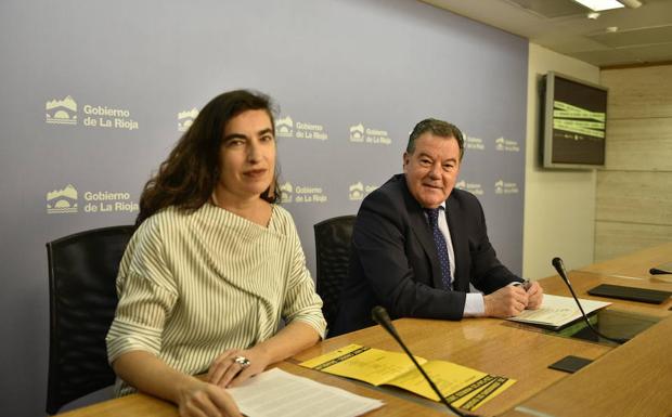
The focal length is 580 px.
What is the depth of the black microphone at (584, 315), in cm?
172.4
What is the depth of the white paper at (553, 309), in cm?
187.3
